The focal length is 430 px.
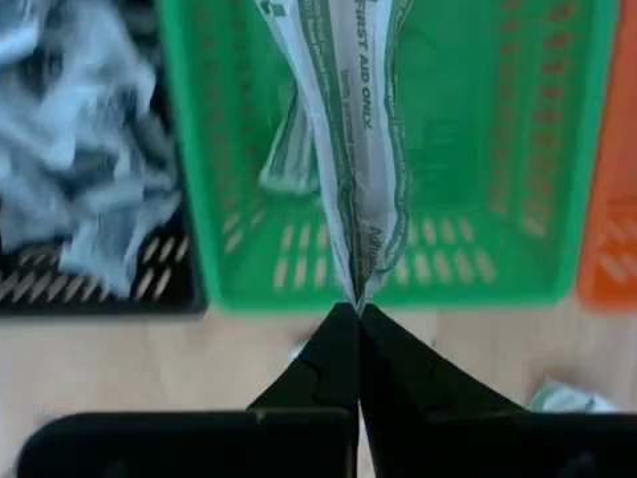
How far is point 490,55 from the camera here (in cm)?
15.6

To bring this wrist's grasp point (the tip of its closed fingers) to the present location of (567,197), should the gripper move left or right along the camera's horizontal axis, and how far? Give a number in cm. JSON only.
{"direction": "right", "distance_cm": 6.1}

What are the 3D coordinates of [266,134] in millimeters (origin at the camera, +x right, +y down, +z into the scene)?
(-21, -41, 169)

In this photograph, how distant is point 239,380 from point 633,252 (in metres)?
0.176

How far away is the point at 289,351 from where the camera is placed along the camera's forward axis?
20.7cm

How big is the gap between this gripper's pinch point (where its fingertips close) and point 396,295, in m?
0.031

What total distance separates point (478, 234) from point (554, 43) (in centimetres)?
6.7

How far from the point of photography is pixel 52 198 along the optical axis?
166 millimetres

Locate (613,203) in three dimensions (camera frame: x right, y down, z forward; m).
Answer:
(0.120, -0.014, 0.175)

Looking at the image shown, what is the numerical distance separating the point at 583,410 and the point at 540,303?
0.113 metres

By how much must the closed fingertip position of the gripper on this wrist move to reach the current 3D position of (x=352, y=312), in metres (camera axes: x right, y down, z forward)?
(-0.001, -0.003, -0.010)

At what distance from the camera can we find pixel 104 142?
15.2 centimetres

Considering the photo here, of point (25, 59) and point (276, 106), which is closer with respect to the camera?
point (25, 59)

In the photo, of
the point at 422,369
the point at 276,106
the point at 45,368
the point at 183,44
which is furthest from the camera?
the point at 45,368

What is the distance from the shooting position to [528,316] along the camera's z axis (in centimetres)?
19.4

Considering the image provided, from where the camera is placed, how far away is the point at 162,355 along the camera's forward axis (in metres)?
0.212

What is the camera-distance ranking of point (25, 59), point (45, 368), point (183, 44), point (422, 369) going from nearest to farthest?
point (422, 369) < point (183, 44) < point (25, 59) < point (45, 368)

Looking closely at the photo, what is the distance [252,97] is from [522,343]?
0.161 meters

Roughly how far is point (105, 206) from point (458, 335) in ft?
0.544

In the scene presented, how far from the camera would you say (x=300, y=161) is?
0.167 m

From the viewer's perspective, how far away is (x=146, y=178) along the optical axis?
163 millimetres

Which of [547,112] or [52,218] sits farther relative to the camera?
[52,218]

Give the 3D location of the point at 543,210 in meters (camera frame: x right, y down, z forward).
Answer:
(0.070, -0.009, 0.134)

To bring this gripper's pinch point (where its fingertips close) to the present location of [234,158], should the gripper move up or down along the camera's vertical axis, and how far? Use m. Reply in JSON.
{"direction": "up", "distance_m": 0.048}

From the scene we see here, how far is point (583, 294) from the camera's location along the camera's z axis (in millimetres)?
130

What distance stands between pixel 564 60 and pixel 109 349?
0.223m

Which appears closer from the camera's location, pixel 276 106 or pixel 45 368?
pixel 276 106
